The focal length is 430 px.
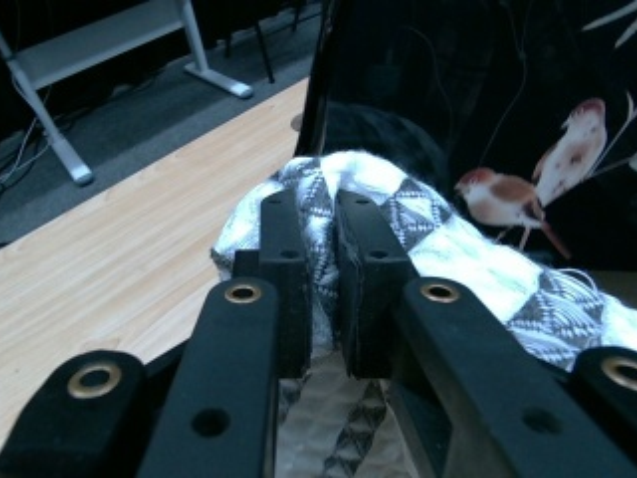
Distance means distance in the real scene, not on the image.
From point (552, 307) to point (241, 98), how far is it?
6.459 feet

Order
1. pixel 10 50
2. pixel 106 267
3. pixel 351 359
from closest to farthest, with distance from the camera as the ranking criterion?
pixel 351 359 < pixel 106 267 < pixel 10 50

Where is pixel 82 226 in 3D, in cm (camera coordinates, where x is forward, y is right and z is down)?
(40.4, -23.1, -1.3)

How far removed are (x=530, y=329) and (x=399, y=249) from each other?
0.094 feet

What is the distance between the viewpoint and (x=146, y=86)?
211.9cm

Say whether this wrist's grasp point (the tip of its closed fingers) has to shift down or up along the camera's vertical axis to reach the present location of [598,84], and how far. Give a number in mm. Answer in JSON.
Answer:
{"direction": "up", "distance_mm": 46}

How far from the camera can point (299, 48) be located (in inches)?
86.45

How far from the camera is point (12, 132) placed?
5.943 ft

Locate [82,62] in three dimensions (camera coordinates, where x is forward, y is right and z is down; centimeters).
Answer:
(170.2, -97.4, -72.8)

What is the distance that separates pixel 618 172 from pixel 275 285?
5.69 inches

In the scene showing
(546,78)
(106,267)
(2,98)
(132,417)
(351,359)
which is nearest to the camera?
(132,417)

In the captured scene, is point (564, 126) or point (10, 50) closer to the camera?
point (564, 126)

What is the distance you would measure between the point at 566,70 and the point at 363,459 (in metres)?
0.134

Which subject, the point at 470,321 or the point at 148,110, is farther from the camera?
the point at 148,110

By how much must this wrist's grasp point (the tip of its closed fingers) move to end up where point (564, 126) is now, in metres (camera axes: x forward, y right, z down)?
(0.046, 0.088, -0.034)

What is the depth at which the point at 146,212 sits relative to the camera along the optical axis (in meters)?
0.410

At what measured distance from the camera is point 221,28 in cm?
233.5

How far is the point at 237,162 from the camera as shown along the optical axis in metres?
0.455

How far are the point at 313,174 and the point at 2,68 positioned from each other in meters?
2.073

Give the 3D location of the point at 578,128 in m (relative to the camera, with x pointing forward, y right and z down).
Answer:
(0.154, 0.088, -0.038)

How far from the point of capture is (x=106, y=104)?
2.021 m

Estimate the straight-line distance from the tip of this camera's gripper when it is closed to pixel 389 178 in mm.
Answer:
27

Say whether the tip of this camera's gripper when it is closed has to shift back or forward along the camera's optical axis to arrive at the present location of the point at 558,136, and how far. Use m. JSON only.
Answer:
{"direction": "forward", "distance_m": 0.048}

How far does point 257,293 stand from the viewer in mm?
73

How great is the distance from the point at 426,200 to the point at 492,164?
62 millimetres

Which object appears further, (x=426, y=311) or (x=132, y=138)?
(x=132, y=138)

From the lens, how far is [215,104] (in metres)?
1.913
